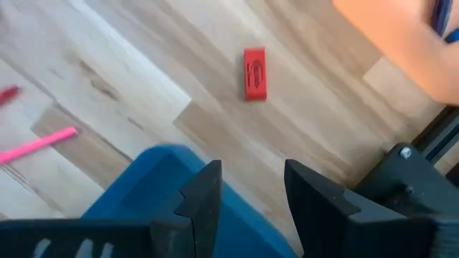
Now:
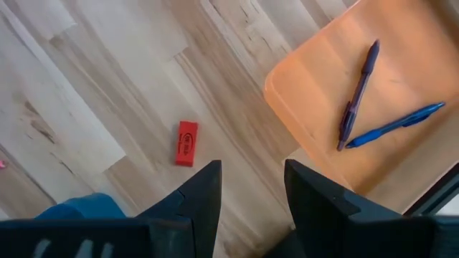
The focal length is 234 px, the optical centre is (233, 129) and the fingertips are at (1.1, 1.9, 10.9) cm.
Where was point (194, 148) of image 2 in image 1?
[265, 78]
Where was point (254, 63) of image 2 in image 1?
out of view
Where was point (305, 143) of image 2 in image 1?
[390, 46]
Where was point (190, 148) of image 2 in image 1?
[261, 79]
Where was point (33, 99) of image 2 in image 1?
[86, 57]
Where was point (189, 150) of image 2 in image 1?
[260, 81]
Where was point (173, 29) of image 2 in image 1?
out of view
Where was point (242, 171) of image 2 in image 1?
[320, 95]
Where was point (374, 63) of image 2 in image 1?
out of view
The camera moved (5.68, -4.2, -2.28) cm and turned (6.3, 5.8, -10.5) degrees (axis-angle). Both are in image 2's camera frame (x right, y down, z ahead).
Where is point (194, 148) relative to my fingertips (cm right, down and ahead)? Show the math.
Same point in image 1: (265, 78)
Lens distortion: small
Without the rotation = (265, 78) rotated by (-6.3, -5.8, 10.5) degrees = (247, 109)
Parallax in x = 247 - 194 = 53 px
Pixels from centre = 247 - 233 = 14 px
Depth = (focal length * move right - pixels from centre * move ahead) / parallax = (234 * 5.68 - 14 * (-2.28)) / 53 = (1329.12 - (-31.92)) / 53 = 1361.04 / 53 = 25.7 cm
Right of the camera = (x - centre x) * depth / focal length = (194 - 233) * 25.7 / 234 = -4.3 cm
Down from the camera = (y - centre y) * depth / focal length = (148 - 129) * 25.7 / 234 = 2.1 cm
From the fingertips = (right, down, depth) - fingertips = (-4.3, 2.1, 25.7) - (1.1, 1.9, 10.9) = (-5.4, 0.2, 14.8) cm
Between the fingers? no
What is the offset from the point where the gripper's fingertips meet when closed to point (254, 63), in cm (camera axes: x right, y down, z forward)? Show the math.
Same point in image 1: out of view, so can't triangulate
Depth: about 26.9 cm
Right of the camera: about 2.3 cm
Down from the camera: about -7.7 cm
From the fingertips = (right, down, depth) - fingertips = (2.3, -7.7, 26.9) - (1.1, 1.9, 10.9) = (1.2, -9.6, 16.0) cm
Between the fingers? no
